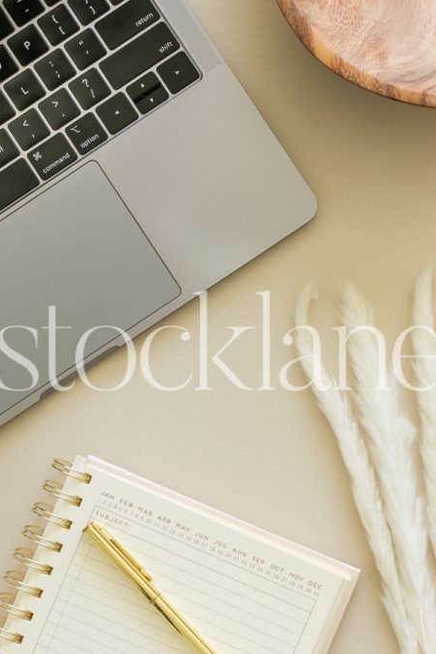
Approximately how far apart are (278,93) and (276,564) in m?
0.36

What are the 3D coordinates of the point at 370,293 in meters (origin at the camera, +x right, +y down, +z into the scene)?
(0.12, -0.03, 0.64)

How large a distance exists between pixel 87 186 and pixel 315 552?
0.32 meters

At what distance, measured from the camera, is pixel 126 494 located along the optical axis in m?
0.63

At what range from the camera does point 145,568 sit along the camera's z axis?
0.62 metres

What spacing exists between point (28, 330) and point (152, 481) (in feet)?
0.49

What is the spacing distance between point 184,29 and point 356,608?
450 mm

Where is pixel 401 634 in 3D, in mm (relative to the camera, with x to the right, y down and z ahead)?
(135, 227, 606)

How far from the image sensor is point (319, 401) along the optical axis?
24.9 inches

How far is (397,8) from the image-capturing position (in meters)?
0.61

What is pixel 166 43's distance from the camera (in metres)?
0.62

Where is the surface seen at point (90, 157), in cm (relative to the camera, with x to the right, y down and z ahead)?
(-10, -13, 62)

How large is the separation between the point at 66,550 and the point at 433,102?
413mm

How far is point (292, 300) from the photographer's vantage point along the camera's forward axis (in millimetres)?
645

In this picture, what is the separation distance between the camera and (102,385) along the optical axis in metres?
0.64

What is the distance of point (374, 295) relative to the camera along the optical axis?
643 mm

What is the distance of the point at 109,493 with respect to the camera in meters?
0.63

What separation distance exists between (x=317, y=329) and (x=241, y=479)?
0.13 metres
